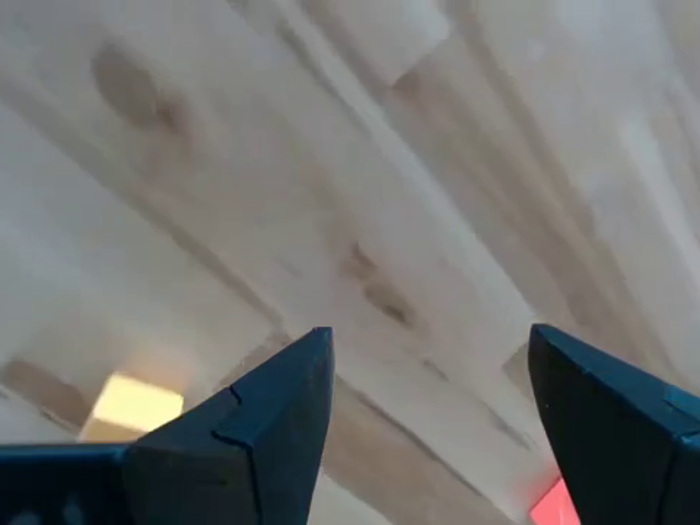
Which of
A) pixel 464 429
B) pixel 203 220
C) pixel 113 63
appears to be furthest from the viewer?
pixel 464 429

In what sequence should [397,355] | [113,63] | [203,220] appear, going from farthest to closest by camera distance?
[397,355] > [203,220] > [113,63]

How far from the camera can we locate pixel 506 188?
0.711 feet

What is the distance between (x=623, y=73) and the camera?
8.44 inches

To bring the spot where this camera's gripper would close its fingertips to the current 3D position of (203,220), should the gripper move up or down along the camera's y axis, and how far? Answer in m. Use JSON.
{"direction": "up", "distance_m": 0.035}

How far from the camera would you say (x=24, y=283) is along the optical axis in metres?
0.180

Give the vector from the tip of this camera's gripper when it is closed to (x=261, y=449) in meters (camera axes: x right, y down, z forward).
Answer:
(-0.032, 0.006, -0.043)

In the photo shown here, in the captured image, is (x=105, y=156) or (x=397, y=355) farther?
(x=397, y=355)

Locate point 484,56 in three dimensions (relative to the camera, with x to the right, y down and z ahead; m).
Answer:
(0.058, -0.088, 0.197)

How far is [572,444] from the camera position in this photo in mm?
82

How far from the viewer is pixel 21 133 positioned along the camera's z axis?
16.7 centimetres

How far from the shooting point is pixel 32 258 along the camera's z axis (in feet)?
0.586

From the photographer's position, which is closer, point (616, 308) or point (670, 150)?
point (670, 150)

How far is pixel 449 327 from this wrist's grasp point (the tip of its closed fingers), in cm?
12.7

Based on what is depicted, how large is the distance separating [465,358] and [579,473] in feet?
0.526

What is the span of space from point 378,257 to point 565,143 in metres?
0.105

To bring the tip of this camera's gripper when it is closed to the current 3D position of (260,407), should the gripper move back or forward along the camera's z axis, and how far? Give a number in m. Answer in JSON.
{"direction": "back", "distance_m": 0.038}

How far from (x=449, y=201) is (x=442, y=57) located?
6.1 centimetres

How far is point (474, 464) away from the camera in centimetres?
26.1

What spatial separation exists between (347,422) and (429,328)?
61 mm

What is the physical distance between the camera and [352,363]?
0.223 meters

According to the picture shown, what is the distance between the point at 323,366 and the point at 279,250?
112mm

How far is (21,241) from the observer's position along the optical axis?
0.578 ft

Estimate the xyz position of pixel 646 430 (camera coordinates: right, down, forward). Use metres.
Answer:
(0.041, 0.023, 0.061)

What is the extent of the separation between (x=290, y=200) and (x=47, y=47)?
93 mm

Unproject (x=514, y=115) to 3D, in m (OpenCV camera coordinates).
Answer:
(0.074, -0.066, 0.207)

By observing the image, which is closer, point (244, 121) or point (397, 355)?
point (244, 121)
